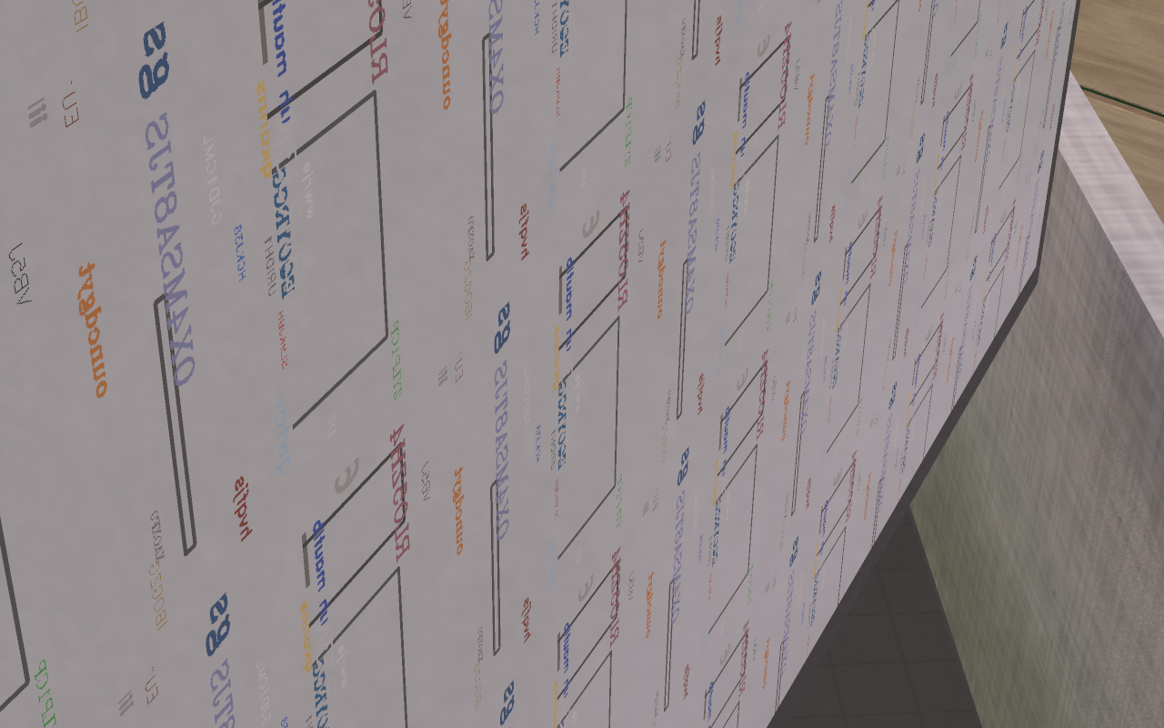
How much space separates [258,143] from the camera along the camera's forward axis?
0.209 m

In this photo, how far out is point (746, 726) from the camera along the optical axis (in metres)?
0.451

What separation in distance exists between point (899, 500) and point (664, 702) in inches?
6.69

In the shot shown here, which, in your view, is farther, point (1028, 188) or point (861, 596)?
point (861, 596)

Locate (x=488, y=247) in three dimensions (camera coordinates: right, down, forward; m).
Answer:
(-0.012, -0.015, 0.266)

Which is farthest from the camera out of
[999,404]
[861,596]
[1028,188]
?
[999,404]

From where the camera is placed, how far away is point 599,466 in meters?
0.324

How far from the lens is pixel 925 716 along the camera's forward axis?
2.154ft

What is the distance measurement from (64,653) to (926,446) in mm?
381

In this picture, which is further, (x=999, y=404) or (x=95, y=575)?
(x=999, y=404)

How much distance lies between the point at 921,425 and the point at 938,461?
0.355 meters

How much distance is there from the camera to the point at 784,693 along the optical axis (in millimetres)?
476

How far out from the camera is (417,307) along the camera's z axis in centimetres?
25.1

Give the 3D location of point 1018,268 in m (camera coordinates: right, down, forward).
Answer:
(0.129, -0.028, 0.612)

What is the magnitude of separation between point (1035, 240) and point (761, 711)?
224 mm

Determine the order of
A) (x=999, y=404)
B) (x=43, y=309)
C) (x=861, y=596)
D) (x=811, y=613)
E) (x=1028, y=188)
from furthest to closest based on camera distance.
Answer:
(x=999, y=404) > (x=861, y=596) > (x=1028, y=188) > (x=811, y=613) > (x=43, y=309)

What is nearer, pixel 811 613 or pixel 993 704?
pixel 811 613

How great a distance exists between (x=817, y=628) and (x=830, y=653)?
0.642ft

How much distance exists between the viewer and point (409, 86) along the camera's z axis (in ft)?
0.772

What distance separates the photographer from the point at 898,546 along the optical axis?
2.389 ft

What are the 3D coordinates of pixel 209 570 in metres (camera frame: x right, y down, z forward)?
(-0.040, 0.022, 0.221)

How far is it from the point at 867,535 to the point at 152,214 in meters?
0.344

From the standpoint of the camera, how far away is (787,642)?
1.529ft
